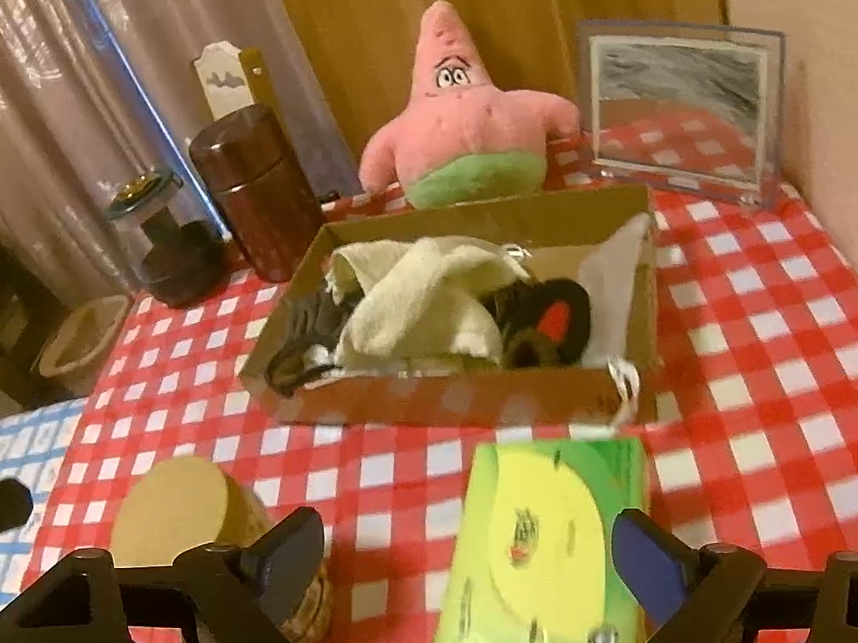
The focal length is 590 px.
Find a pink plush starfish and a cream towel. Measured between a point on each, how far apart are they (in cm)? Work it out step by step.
Pink plush starfish: at (467, 139), depth ≈ 55.0 cm
Cream towel: at (419, 310), depth ≈ 42.7 cm
Difference in the image plane ≈ 19.0 cm
Depth difference = 55.0 - 42.7 = 12.3 cm
Total distance = √(difference in the image plane² + depth difference²) = √(19.0² + 12.3²) = 22.6 cm
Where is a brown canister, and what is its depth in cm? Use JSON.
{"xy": [243, 157], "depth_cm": 56.6}
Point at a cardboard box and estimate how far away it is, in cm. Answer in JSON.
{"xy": [577, 221], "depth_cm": 53.5}
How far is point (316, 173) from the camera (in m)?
1.290
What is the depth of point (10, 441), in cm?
116.0
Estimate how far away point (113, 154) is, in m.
1.516
